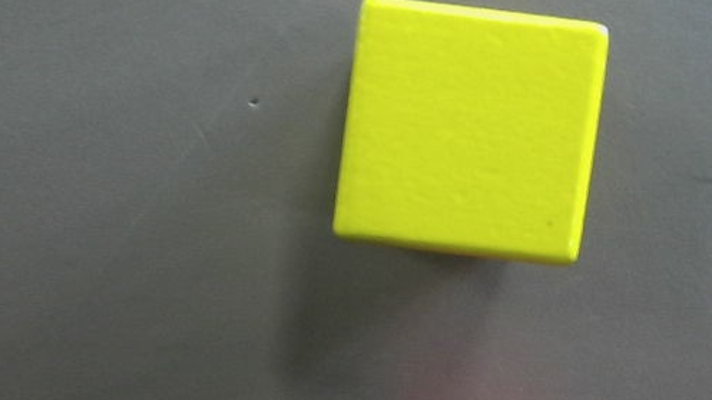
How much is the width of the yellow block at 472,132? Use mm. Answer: 49 mm
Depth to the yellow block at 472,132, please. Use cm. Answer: 13.0 cm
